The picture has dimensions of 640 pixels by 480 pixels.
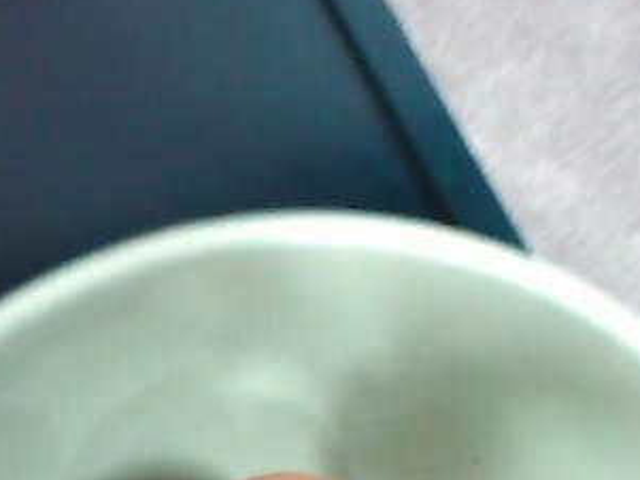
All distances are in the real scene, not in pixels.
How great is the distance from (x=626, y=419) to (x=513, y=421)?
0.061 feet

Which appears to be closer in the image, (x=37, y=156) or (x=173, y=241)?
(x=173, y=241)

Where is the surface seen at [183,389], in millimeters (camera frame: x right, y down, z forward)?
(-22, 24, 155)

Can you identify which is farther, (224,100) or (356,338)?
(224,100)

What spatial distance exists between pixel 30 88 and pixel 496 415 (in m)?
0.100

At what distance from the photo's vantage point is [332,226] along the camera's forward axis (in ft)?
0.395

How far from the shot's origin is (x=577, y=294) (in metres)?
0.123

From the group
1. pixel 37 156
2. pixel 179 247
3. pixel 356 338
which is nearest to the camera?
pixel 179 247

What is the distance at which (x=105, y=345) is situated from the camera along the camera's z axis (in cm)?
13.5

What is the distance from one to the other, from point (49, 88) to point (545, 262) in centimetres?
9.8

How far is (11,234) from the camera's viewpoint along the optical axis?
0.169m

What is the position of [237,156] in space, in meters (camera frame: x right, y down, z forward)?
(-0.015, -0.015, 0.180)

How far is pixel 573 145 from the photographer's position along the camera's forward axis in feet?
0.648

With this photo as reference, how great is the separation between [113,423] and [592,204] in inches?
4.08

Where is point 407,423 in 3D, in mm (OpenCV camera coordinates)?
(14, 30, 154)

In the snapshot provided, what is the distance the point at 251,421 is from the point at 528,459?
0.046m

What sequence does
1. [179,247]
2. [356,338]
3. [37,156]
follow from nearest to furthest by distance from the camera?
[179,247], [356,338], [37,156]

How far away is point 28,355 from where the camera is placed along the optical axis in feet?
0.407

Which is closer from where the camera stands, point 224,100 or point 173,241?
point 173,241

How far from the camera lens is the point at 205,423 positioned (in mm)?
158

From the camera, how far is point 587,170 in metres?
0.197

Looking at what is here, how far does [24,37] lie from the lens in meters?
0.179
